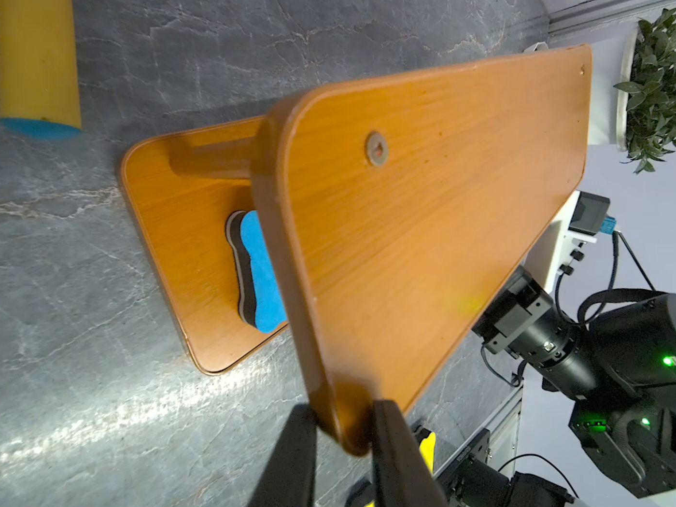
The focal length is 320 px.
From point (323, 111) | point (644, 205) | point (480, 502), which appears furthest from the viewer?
point (644, 205)

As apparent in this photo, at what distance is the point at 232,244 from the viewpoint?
19.4cm

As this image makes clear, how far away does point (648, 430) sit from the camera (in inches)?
10.54

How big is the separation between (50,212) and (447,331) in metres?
0.177

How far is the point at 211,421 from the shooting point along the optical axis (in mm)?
218

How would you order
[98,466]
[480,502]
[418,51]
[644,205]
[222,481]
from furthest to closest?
[644,205], [480,502], [418,51], [222,481], [98,466]

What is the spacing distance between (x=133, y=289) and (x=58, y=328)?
0.109 feet

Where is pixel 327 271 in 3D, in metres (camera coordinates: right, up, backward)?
(-0.002, -0.004, -0.073)

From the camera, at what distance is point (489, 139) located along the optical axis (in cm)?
12.8

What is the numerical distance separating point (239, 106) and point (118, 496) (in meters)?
0.219

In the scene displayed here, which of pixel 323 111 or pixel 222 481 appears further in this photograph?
pixel 222 481

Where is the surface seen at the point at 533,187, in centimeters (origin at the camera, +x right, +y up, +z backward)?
(10.7, 3.5, -17.7)

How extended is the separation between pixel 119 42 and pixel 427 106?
156mm

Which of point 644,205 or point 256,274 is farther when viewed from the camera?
point 644,205

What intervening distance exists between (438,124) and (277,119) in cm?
5.7

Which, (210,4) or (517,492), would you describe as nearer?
(210,4)

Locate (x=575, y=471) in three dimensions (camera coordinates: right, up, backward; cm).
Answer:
(50.4, -42.9, -71.4)

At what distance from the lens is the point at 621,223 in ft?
1.981

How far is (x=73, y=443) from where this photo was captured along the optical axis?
0.167 meters

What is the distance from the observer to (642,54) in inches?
16.10

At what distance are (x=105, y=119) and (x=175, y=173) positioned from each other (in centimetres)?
3.7

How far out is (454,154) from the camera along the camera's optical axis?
10.9cm

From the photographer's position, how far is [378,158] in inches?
3.18
